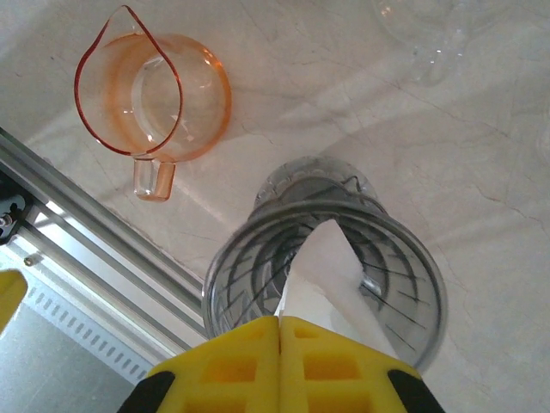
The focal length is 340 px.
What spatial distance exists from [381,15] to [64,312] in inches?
17.02

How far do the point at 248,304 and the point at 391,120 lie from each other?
0.651ft

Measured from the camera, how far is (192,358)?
6.8 cm

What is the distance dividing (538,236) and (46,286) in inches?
19.32

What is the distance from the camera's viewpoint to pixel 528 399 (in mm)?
335

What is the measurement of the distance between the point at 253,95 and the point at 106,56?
115mm

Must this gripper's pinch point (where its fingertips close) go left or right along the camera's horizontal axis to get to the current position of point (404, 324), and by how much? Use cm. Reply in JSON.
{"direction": "right", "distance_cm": 6.1}

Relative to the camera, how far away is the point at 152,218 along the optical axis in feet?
1.089

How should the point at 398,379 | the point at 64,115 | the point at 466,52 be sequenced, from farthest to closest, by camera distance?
the point at 64,115 > the point at 466,52 > the point at 398,379

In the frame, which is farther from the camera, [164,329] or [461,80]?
[164,329]

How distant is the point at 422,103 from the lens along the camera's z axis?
276 millimetres

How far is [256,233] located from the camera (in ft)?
0.476

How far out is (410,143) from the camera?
0.285 metres

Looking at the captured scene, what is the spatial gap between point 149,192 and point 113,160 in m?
0.095

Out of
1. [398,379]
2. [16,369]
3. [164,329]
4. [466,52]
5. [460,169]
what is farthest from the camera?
[16,369]

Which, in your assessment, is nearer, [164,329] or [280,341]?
[280,341]

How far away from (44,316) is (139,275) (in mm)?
136

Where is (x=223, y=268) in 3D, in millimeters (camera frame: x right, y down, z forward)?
(-21, 27, 149)

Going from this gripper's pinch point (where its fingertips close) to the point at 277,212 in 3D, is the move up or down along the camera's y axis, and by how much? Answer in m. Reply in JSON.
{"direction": "up", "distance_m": 0.033}

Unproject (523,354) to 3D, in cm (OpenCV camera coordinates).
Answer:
(24.4, 14.2, 32.3)

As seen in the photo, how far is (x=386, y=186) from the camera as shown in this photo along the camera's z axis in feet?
0.974

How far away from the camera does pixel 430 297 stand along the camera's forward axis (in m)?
0.141

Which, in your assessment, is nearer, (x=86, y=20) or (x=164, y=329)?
(x=86, y=20)

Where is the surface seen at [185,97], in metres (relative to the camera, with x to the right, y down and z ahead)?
(-0.076, -0.097, 0.298)

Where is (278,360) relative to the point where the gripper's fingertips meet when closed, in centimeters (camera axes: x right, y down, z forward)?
(0.0, -0.5, -2.6)

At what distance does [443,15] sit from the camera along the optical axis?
0.257 metres

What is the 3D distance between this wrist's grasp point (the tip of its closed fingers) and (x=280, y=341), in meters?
0.018
